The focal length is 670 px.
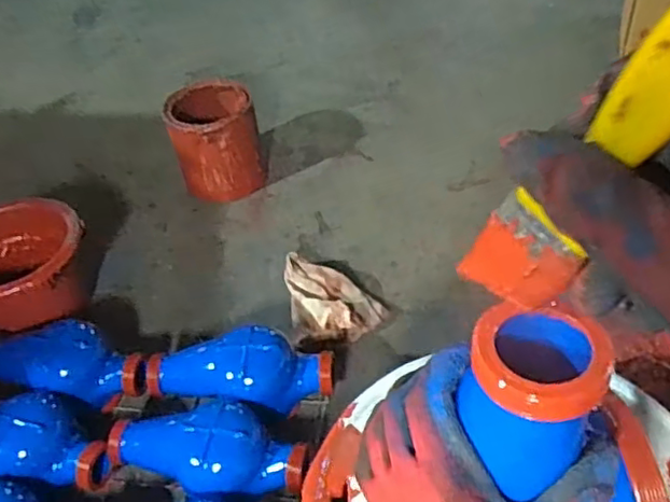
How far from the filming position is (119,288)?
116.7 cm

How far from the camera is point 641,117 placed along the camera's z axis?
182 mm

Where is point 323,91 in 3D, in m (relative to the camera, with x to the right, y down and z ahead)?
(-0.026, -0.374, 1.561)

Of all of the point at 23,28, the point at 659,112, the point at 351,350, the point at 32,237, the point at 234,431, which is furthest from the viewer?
the point at 23,28

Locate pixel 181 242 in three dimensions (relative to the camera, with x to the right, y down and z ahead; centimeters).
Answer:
(-28.3, -1.5, 122.9)

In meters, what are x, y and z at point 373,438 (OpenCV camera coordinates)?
(0.020, 0.096, 0.342)

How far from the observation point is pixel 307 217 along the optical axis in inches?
47.73

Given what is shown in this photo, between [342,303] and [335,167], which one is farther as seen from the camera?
[335,167]

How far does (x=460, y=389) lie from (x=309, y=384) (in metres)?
0.567

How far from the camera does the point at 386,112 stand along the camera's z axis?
1395 millimetres

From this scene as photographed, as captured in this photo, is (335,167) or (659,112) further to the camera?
(335,167)

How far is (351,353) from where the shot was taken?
99.8cm

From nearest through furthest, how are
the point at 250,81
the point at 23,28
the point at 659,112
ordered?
the point at 659,112 → the point at 250,81 → the point at 23,28

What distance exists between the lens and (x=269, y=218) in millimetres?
1253

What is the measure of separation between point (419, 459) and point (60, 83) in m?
1.773

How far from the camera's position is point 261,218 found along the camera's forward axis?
125.0 centimetres

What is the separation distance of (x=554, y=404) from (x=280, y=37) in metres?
1.627

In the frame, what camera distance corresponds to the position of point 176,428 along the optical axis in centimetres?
85.1

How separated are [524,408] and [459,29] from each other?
1457 millimetres

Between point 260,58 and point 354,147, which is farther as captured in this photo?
point 260,58

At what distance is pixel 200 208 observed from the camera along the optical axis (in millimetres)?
1274

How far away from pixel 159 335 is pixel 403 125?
2.185ft

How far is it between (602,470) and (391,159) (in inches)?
42.94
